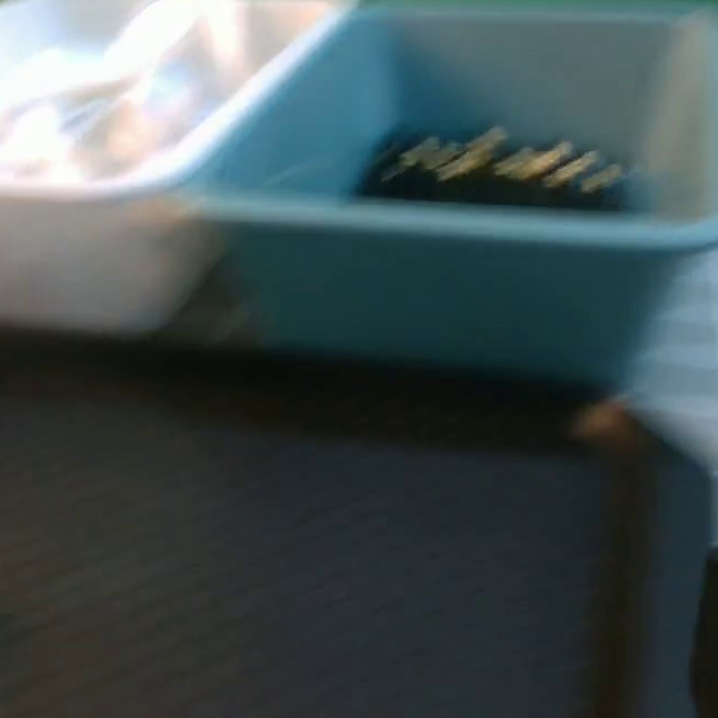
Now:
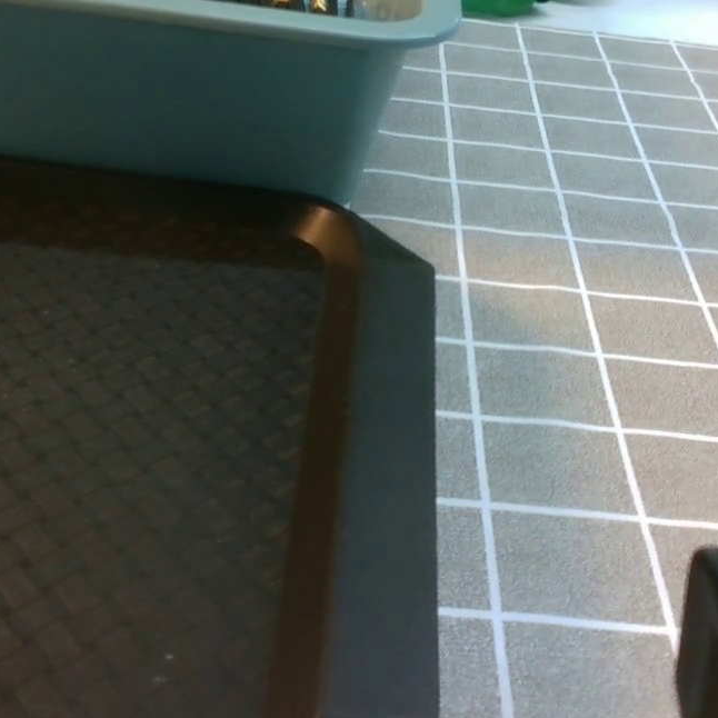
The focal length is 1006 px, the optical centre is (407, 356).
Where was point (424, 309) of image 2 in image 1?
[712, 519]
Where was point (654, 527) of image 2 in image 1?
out of view
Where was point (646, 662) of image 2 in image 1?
out of view
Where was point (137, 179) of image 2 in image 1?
[428, 373]
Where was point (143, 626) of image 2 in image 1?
out of view
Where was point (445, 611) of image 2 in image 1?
out of view
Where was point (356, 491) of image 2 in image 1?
out of view
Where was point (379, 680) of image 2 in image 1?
out of view
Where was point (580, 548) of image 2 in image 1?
out of view
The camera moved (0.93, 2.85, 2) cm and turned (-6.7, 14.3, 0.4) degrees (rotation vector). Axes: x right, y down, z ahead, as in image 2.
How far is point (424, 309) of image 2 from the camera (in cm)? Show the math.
Same point in image 1: (712, 519)
Lens distortion: small
With the camera's turn undone = (712, 519) rotated by (6.7, -14.3, -0.4) degrees = (451, 394)
Parallax in y = 394 - 309 = 85 px
Pixels from centre = 394 - 356 = 38 px
Depth = (focal length * move down - pixels from centre * move ahead) / parallax = (1006 * 2.85 - 38 * 2) / 85 = (2867.1 - 76) / 85 = 2791.1 / 85 = 32.8 cm
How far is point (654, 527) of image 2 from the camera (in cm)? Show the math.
Same point in image 1: out of view, so can't triangulate
Estimated depth ~ 30.9 cm
